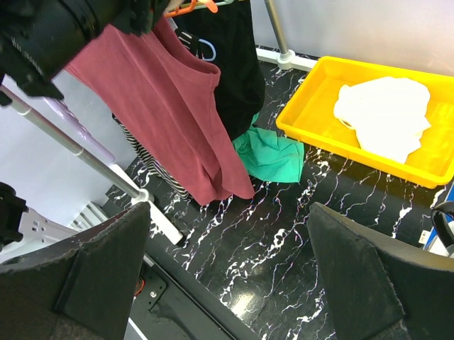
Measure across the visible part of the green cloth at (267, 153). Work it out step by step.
Physical span: about 12.9 cm
Edge pixels: (260, 179), (274, 132)
Span in pixels = sqrt((274 - 260)^2 + (179 - 132)^2) = 49 px
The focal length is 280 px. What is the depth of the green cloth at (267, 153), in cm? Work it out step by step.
Distance from the camera = focal length * physical span / span in pixels = 280 * 12.9 / 49 = 73.7 cm
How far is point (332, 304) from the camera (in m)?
0.113
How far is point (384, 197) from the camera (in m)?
0.568
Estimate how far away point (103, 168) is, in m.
0.628
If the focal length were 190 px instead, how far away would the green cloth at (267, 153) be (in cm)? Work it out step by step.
Distance from the camera = focal length * physical span / span in pixels = 190 * 12.9 / 49 = 50.0 cm
